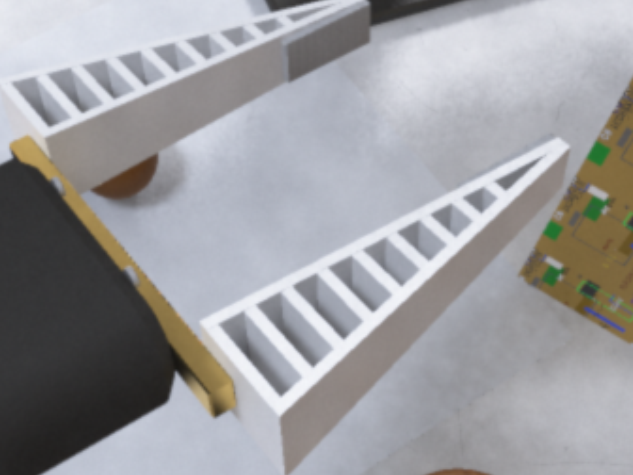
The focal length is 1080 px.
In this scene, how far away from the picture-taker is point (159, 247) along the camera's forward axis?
1.767 ft

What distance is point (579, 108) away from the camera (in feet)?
2.00

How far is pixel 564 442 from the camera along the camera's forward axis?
51.0 cm

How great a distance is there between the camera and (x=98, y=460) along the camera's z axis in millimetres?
480

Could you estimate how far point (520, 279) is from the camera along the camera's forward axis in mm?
551

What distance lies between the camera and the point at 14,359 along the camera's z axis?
0.661ft

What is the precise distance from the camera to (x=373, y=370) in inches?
8.75
